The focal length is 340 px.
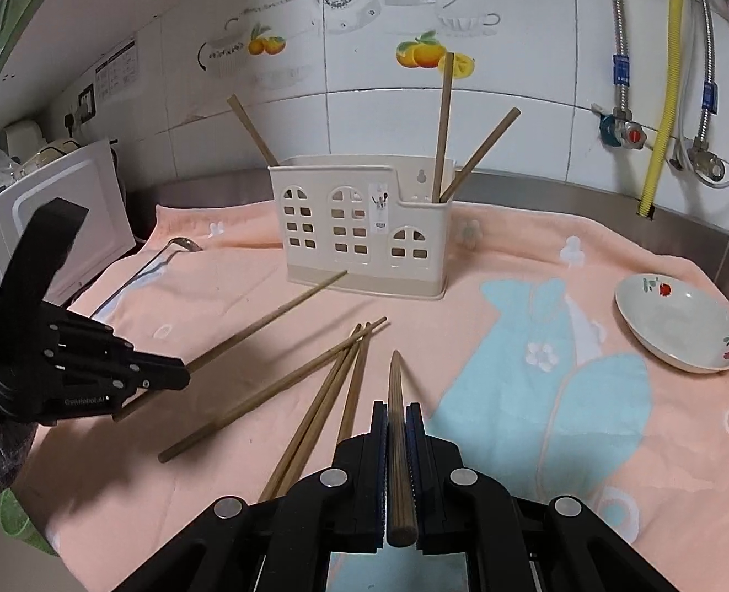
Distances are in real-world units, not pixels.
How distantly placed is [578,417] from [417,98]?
0.410 m

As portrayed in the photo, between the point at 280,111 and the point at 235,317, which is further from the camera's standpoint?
the point at 280,111

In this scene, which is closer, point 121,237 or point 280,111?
point 280,111

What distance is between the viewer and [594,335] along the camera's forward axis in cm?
29.4

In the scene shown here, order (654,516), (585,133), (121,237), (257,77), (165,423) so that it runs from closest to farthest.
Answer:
1. (654,516)
2. (165,423)
3. (585,133)
4. (257,77)
5. (121,237)

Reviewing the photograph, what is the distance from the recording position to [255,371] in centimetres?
28.7

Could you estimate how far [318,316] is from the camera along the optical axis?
354mm

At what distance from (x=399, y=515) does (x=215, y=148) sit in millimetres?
606

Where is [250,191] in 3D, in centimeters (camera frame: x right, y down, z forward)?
(-18.5, -17.0, 51.0)

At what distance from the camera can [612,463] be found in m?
0.171

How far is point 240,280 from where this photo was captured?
0.425m

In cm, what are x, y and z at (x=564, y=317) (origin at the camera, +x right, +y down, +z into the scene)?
(21.7, 2.0, 32.4)

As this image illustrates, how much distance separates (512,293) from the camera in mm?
368

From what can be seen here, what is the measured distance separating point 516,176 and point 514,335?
21.8 centimetres

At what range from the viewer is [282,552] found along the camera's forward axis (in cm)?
5.1

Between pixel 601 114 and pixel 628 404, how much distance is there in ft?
1.171

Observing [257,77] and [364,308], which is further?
[257,77]

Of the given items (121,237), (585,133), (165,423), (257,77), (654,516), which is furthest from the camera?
(121,237)

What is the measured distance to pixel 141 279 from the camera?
0.440m

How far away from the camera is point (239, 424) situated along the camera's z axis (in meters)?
0.238

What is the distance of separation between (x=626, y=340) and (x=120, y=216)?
0.837 m

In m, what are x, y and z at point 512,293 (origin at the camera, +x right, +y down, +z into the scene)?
(0.170, -0.005, 0.368)

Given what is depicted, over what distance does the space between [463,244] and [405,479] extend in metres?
0.404
